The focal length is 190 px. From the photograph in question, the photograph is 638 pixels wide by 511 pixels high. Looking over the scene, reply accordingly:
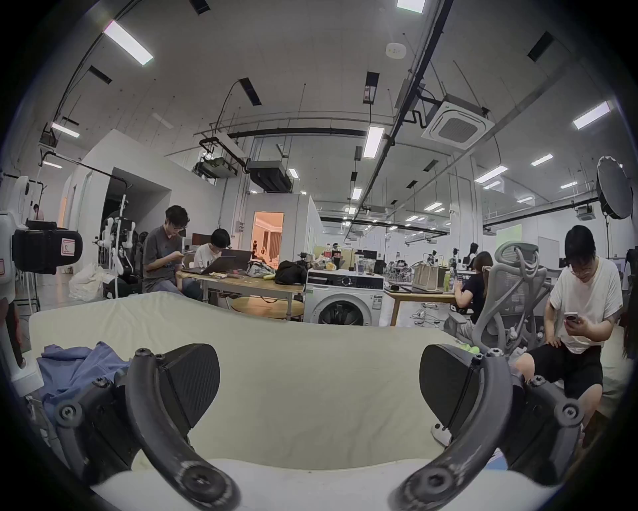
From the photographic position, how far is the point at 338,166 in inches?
302.41

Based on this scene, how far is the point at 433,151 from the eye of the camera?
5523 millimetres

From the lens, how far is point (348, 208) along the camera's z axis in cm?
847.6

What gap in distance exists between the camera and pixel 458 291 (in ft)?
3.988

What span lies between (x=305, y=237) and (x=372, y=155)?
357.8 centimetres

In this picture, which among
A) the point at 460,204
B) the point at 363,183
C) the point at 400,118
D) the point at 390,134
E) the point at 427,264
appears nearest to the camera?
the point at 427,264

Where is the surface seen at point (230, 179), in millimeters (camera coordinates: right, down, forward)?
(-3111, -2675, 5824)

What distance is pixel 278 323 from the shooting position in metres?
1.011

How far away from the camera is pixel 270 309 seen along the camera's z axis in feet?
5.426

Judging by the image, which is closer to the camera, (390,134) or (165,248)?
(165,248)

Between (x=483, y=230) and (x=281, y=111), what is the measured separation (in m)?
8.099

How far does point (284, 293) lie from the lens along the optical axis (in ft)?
4.245

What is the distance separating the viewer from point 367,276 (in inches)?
54.56

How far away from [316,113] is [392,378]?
6.142 metres

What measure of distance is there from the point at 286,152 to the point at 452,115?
639.1 centimetres

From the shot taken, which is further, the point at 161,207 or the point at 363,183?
the point at 363,183

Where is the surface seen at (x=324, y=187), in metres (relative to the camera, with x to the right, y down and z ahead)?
(0.283, -3.225, 8.554)

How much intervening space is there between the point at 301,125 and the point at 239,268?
544.0 centimetres

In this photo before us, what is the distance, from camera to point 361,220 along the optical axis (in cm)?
827.1

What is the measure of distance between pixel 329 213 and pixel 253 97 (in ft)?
18.970

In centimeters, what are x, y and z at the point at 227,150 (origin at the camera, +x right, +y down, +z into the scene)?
(-244.8, -282.0, 420.3)

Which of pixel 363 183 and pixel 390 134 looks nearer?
pixel 390 134

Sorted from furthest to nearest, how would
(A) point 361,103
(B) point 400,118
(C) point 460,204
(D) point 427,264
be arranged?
1. (C) point 460,204
2. (A) point 361,103
3. (B) point 400,118
4. (D) point 427,264
